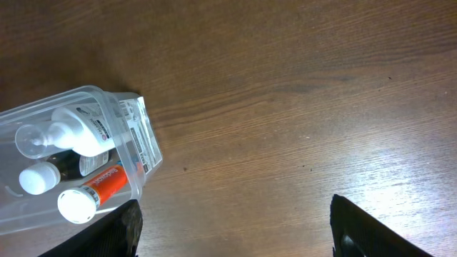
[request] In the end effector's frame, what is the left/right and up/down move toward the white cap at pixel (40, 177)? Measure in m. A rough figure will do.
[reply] Left 0.19 metres, then down 0.07 metres
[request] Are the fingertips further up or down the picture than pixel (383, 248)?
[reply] Up
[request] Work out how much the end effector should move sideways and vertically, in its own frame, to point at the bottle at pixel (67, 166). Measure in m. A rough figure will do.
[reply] Left 0.18 metres, then down 0.08 metres
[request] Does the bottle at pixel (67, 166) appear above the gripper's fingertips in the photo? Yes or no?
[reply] Yes
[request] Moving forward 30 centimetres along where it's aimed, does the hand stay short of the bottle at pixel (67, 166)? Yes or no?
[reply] No
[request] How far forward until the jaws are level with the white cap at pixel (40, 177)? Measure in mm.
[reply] 116 millimetres
